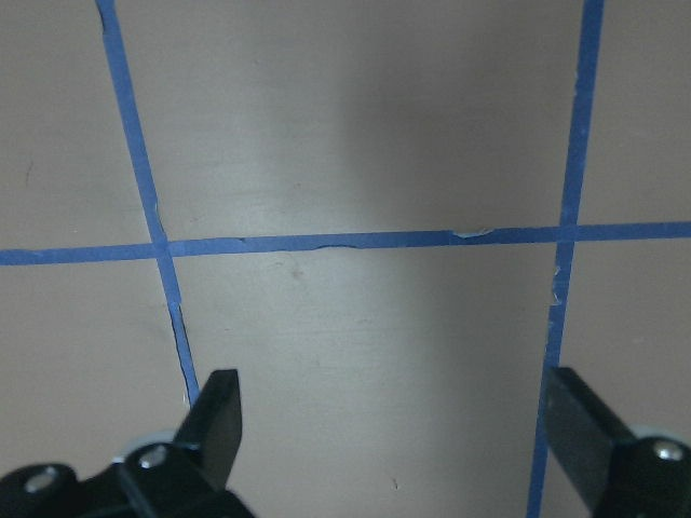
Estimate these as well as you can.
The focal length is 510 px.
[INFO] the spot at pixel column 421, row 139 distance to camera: 10.7 in
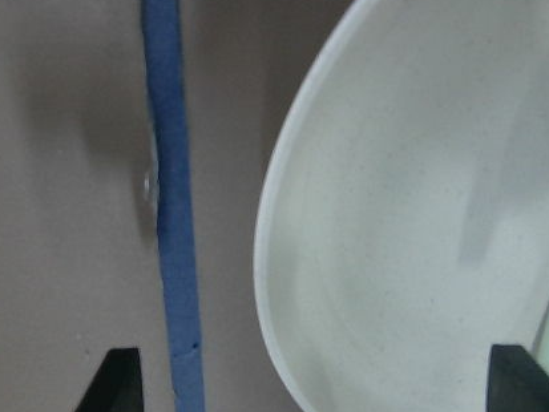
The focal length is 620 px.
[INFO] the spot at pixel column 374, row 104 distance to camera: 6.1 in
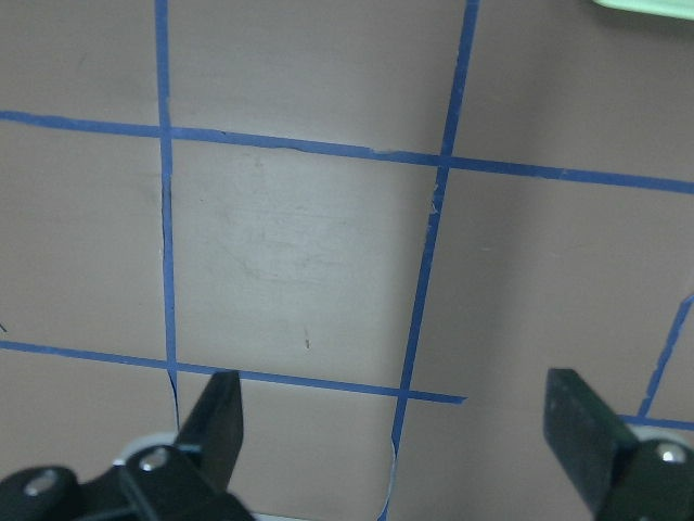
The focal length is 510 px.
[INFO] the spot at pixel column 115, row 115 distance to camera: 16.9 in
